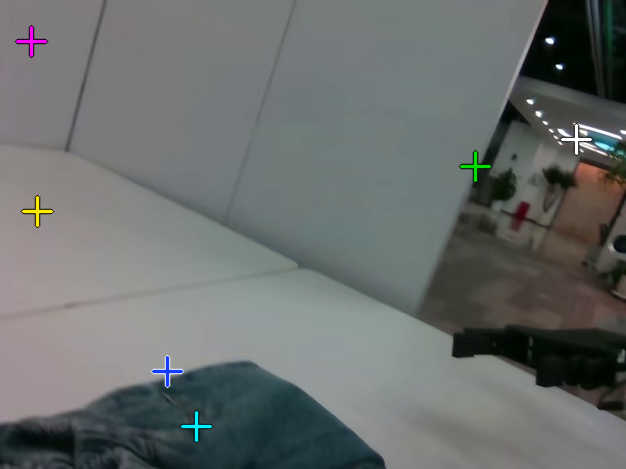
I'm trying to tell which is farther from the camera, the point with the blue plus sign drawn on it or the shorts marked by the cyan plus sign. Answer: the point with the blue plus sign drawn on it
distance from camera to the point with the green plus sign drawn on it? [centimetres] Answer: 90.3 cm
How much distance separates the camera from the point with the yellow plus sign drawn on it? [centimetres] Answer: 77.0 cm
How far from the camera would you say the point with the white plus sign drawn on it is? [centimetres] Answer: 477.9 cm
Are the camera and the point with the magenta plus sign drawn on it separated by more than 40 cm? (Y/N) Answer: Y
